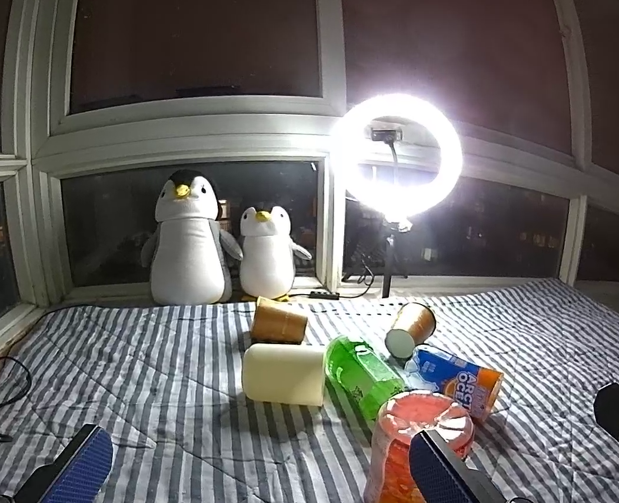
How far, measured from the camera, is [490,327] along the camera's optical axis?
0.675 metres

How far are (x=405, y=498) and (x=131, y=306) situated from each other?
679mm

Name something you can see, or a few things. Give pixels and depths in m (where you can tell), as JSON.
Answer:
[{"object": "striped blanket", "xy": [171, 485], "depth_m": 0.267}, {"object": "cream cup", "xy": [283, 375], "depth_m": 0.401}, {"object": "bright ring light", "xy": [396, 150]}]

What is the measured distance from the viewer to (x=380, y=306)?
756mm

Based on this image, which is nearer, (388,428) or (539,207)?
(388,428)

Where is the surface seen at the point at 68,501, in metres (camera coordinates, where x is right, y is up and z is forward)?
(-0.061, -0.062, 0.061)

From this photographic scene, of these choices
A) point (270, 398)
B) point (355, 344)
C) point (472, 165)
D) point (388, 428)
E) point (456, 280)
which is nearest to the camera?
point (388, 428)

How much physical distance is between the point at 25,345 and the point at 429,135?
0.981 m

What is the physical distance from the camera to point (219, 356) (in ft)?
1.732

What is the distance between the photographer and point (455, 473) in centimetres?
8.0

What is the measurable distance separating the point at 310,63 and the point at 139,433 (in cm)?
81.3

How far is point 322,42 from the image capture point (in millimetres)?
758

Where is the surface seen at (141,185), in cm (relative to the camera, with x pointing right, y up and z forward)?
(-39.4, 17.3, 79.7)

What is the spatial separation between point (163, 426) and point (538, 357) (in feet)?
2.033

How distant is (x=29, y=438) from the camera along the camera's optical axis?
0.287 metres

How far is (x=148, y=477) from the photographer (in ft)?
0.896

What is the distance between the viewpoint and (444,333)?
640 mm
